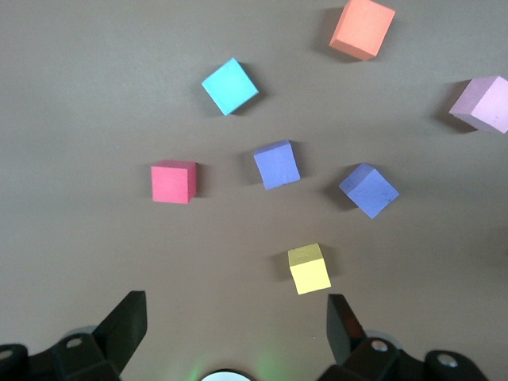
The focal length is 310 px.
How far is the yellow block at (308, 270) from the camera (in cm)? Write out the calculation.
Real size ≈ 7.8 cm
Endpoints: (302, 247), (314, 290)
Apparent size = √((314 − 302)² + (290 − 247)²) = 45 px
Depth = focal length × real size ÷ apparent size = 310 × 7.8 ÷ 45 = 53.7 cm
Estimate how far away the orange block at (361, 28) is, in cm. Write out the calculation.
Real size ≈ 6.7 cm
Endpoints: (339, 18), (384, 38)
Apparent size = √((384 − 339)² + (38 − 18)²) = 49 px
Depth = focal length × real size ÷ apparent size = 310 × 6.7 ÷ 49 = 42.4 cm
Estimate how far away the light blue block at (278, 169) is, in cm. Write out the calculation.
Real size ≈ 6.4 cm
Endpoints: (270, 145), (283, 184)
Apparent size = √((283 − 270)² + (184 − 145)²) = 41 px
Depth = focal length × real size ÷ apparent size = 310 × 6.4 ÷ 41 = 48.4 cm
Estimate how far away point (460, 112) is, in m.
0.472
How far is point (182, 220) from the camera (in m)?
0.579
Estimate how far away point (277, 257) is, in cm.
59.3
